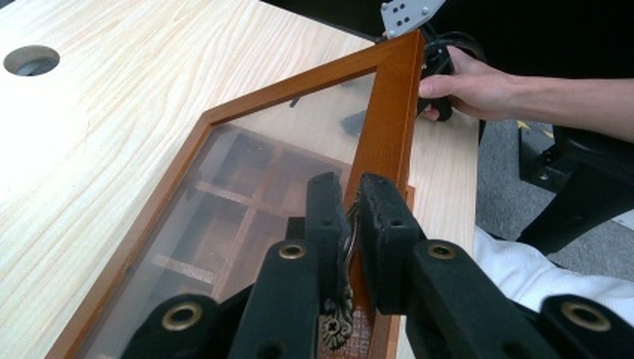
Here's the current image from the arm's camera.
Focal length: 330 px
Prompt: distance camera pixel (138, 97)
(in inches)
Response: 13.9 inches

Prompt: Report the point-to-point distance between pixel (292, 168) and pixel (133, 108). (in inches)
Response: 9.0 inches

Prompt: Pixel (408, 84) — depth? (in inches)
Response: 7.0 inches

